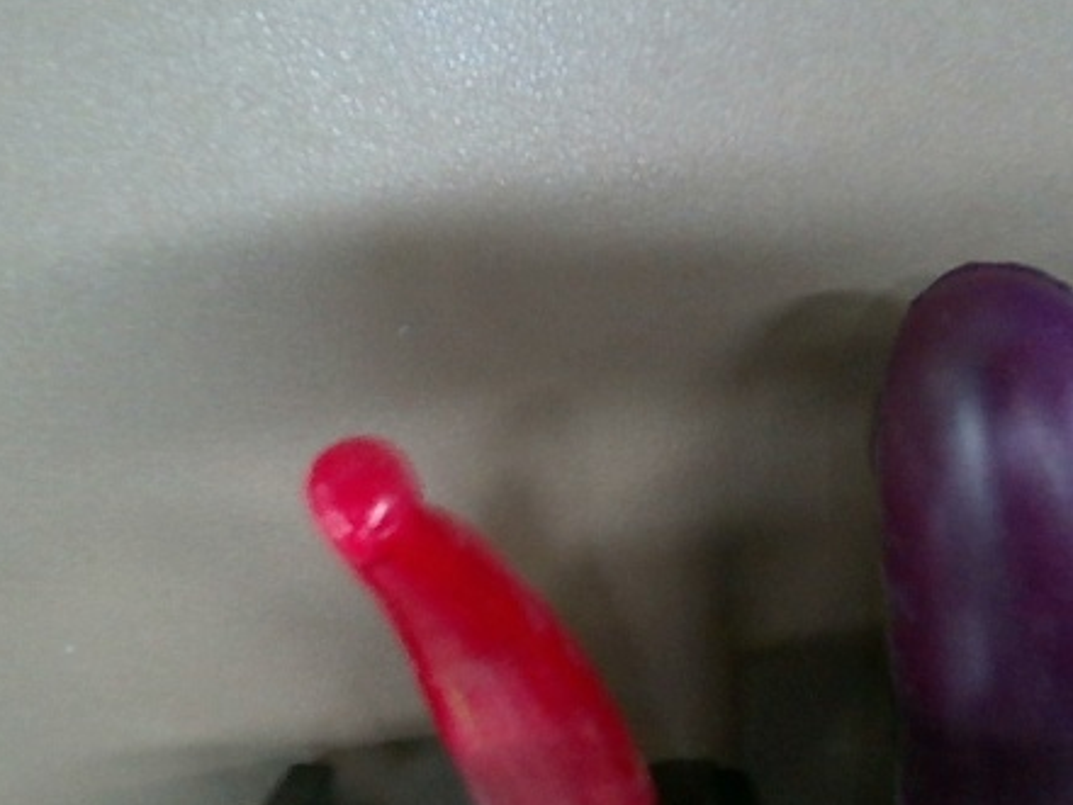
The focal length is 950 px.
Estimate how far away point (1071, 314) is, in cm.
11.4
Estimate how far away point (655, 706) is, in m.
0.151
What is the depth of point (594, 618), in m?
0.146
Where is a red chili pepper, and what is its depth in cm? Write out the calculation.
Location: (497, 713)
Endpoints: (454, 762), (603, 686)
Size in pixels = sqrt((603 - 454)**2 + (762 - 686)**2) = 167 px
True size ~ 2.2 cm
Depth = focal length * true size / size in pixels = 950 * 2.2 / 167 = 12.5 cm
